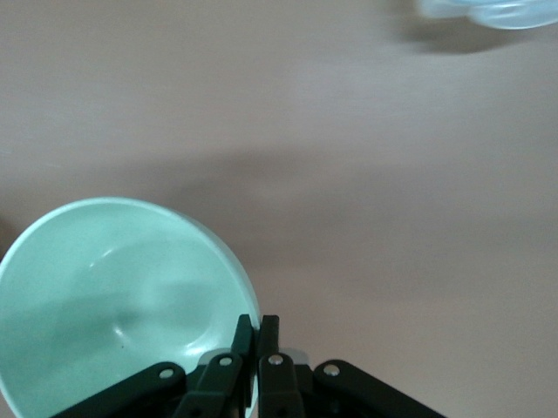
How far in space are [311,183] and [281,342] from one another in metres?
0.178

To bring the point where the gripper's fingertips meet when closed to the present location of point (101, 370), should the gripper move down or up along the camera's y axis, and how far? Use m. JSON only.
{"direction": "down", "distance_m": 0.024}

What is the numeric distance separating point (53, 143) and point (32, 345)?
0.259 metres

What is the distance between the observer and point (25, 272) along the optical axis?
0.148 meters

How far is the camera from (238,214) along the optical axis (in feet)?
1.113

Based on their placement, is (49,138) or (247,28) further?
(49,138)

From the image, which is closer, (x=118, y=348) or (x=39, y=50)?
(x=118, y=348)

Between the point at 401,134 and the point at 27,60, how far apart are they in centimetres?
36.5

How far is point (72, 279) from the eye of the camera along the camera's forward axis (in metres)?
0.167

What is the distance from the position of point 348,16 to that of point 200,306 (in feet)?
0.850

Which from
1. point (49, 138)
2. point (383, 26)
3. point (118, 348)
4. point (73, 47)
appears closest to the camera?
point (118, 348)

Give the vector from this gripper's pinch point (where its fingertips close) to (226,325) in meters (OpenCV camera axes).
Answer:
(-0.019, 0.003, 0.020)

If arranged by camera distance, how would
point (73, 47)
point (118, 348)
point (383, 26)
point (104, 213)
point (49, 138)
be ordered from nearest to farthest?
point (104, 213)
point (118, 348)
point (383, 26)
point (73, 47)
point (49, 138)

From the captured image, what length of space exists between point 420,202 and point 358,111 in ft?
0.334

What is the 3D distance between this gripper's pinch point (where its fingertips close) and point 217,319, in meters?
0.032

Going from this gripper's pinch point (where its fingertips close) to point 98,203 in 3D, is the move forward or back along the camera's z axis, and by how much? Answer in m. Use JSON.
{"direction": "back", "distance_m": 0.022}

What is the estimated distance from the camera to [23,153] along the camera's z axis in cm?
35.1

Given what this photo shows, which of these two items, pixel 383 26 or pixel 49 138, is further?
pixel 49 138

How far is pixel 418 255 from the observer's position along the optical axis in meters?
0.326

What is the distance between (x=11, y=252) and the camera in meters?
0.140

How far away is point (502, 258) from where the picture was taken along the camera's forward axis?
0.317 meters

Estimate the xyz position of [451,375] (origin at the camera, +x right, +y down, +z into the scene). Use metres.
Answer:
(0.179, 0.174, 0.351)

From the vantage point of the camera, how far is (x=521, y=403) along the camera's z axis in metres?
0.348

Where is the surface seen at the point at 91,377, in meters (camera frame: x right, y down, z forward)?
(-0.097, 0.085, 0.170)

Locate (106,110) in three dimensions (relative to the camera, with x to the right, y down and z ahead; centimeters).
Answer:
(-17.1, -9.9, 32.9)

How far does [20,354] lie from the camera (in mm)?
151

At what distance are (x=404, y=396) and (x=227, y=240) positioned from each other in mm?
267
